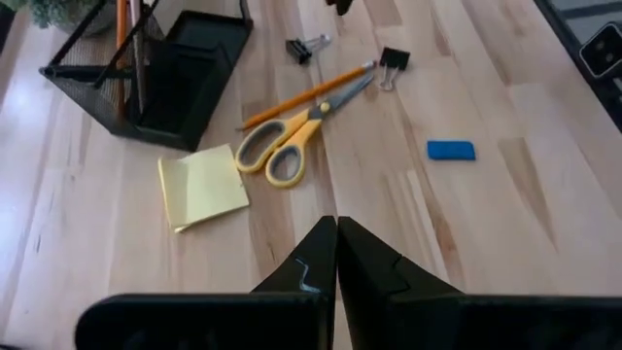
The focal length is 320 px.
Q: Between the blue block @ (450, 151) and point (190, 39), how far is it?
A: 35.6 centimetres.
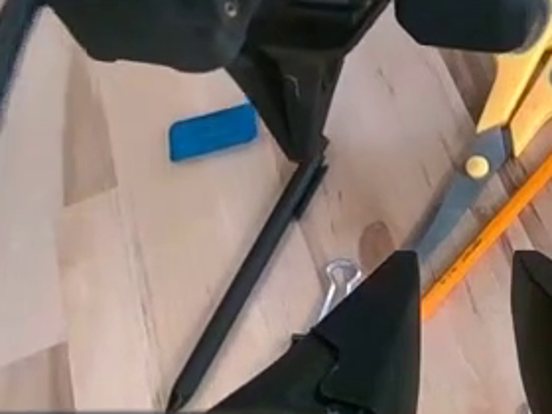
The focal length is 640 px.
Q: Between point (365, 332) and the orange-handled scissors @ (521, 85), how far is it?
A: 24.2 centimetres.
